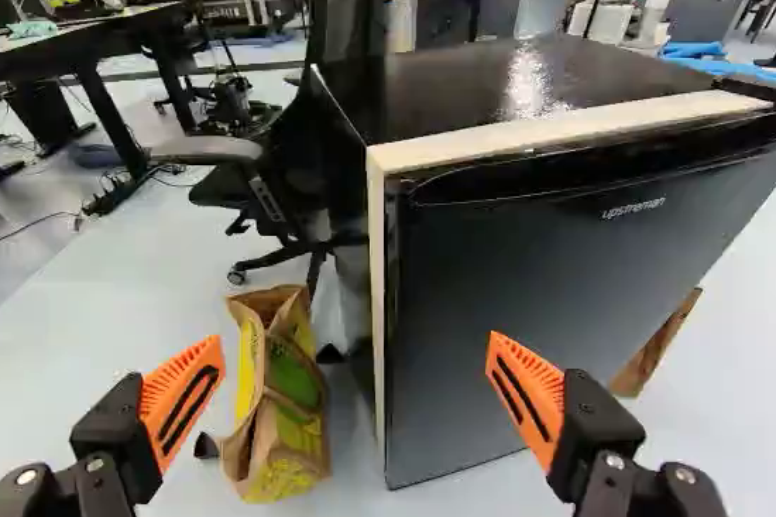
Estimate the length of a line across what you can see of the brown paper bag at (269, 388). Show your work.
Actual span: about 48.5 cm
Edge pixels: (265, 291), (275, 500)
Span in pixels = sqrt((275 - 265)^2 + (500 - 291)^2) = 209 px
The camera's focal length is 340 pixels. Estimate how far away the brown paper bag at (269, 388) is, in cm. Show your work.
Distance from the camera = focal length * actual span / span in pixels = 340 * 48.5 / 209 = 78.9 cm
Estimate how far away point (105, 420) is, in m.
0.11
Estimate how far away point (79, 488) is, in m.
0.10
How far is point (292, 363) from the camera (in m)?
0.86
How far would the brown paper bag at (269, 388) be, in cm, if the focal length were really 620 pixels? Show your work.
Distance from the camera = focal length * actual span / span in pixels = 620 * 48.5 / 209 = 143.9 cm
